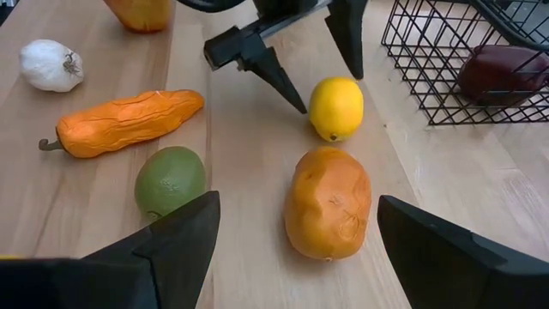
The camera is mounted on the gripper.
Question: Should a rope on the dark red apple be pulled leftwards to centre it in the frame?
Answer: Yes.

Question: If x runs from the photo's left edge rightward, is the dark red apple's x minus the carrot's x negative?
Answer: No.

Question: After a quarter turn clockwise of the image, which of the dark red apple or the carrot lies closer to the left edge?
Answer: The carrot.

